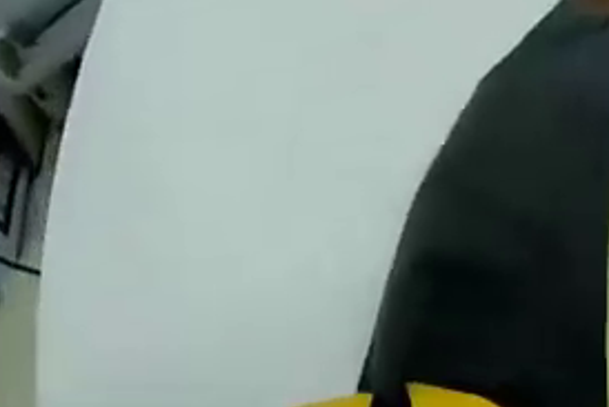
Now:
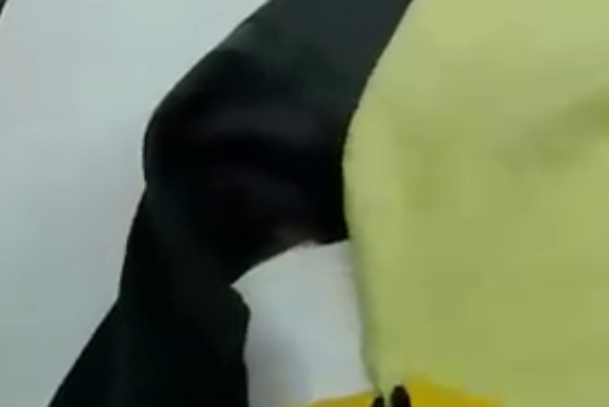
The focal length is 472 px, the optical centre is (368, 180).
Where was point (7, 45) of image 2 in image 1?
[87, 156]
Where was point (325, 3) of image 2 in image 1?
[513, 140]
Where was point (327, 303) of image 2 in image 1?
out of view
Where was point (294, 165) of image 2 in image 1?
[531, 386]
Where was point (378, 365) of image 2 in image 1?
out of view
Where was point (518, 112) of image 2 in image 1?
out of view
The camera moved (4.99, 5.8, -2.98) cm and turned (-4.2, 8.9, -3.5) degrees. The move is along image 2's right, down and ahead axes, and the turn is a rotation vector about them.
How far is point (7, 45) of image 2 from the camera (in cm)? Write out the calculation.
Same point in image 1: (87, 156)
Lens distortion: too large to triangulate
Depth ≈ 28.6 cm
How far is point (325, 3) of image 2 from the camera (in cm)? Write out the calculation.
Same point in image 1: (513, 140)
Lens distortion: too large to triangulate
Depth ≈ 21.2 cm
